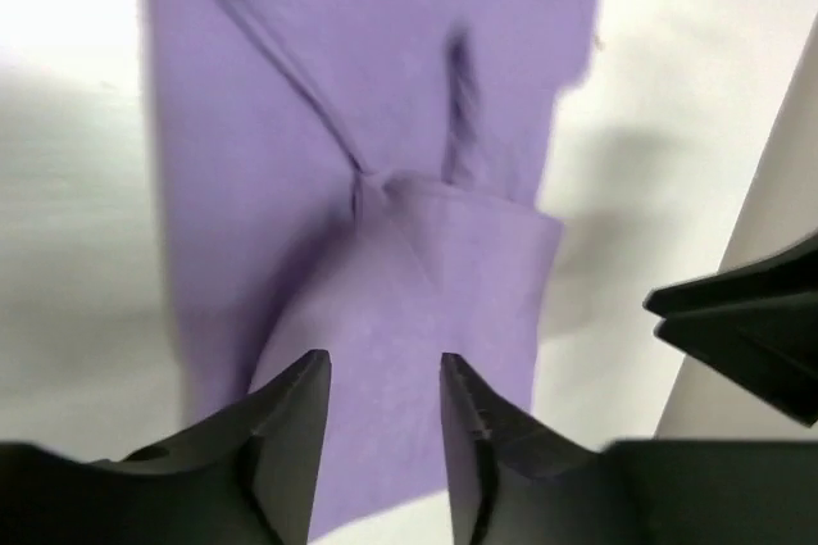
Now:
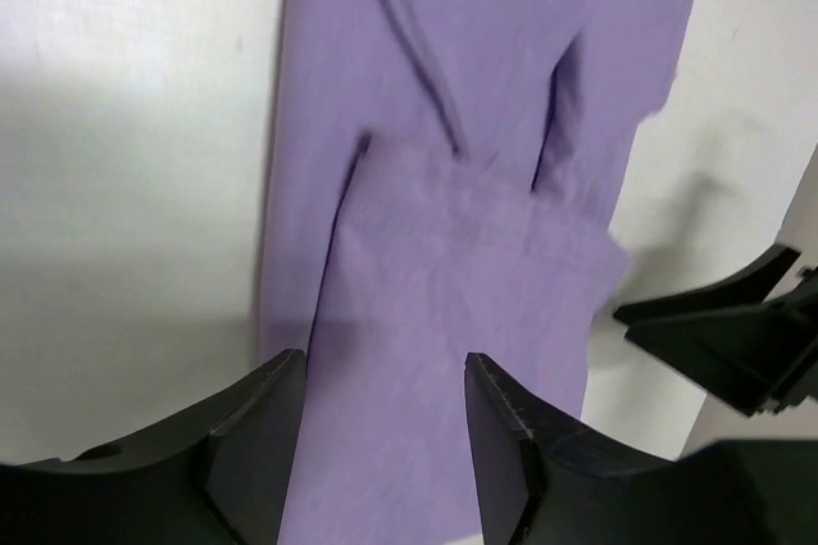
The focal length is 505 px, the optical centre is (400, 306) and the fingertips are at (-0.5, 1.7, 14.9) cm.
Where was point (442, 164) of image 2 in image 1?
[342, 170]
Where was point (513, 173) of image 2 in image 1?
[415, 166]
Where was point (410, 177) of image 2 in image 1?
[312, 185]
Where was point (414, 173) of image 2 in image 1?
[314, 181]
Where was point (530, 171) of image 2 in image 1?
[436, 160]
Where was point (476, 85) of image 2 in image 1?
[352, 92]
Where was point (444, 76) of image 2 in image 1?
[321, 90]
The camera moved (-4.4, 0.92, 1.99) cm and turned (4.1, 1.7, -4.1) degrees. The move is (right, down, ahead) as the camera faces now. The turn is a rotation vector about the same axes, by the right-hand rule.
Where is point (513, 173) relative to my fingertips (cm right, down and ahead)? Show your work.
Match in image 1: (415, 166)
Lens distortion: small
With the camera's turn undone = (415, 166) rotated by (-4.1, -1.7, 4.1) degrees = (408, 205)
Parallax in x = 408 - 513 = -105 px
Pixels from centre = 408 - 400 = 8 px
Depth = (focal length · move right - pixels from centre · move ahead) / parallax = (505 · (-4.4) - 8 · 1.99) / (-105) = (-2222 - 15.92) / (-105) = -2237.92 / (-105) = 21.3 cm
Right of the camera = (x - centre x) · depth / focal length = (513 - 400) · 21.3 / 505 = 4.8 cm
Down from the camera = (y - centre y) · depth / focal length = (173 - 306) · 21.3 / 505 = -5.6 cm
From the fingertips = (right, down, depth) - fingertips = (4.8, -5.6, 21.3) - (-0.5, 1.7, 14.9) = (5.3, -7.3, 6.4) cm
Would the fingertips close on that exact spot? no
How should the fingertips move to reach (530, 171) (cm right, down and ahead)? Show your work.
Match in image 1: (436, 160)
Lens distortion: small
With the camera's turn undone = (436, 160) rotated by (-4.1, -1.7, 4.1) degrees = (429, 201)
Parallax in x = 429 - 530 = -101 px
Pixels from centre = 429 - 400 = 29 px
Depth = (focal length · move right - pixels from centre · move ahead) / parallax = (505 · (-4.4) - 29 · 1.99) / (-101) = (-2222 - 57.71) / (-101) = -2279.71 / (-101) = 22.6 cm
Right of the camera = (x - centre x) · depth / focal length = (530 - 400) · 22.6 / 505 = 5.8 cm
Down from the camera = (y - centre y) · depth / focal length = (171 - 306) · 22.6 / 505 = -6.0 cm
From the fingertips = (right, down, depth) - fingertips = (5.8, -6.0, 22.6) - (-0.5, 1.7, 14.9) = (6.3, -7.7, 7.7) cm
Would the fingertips close on that exact spot? no
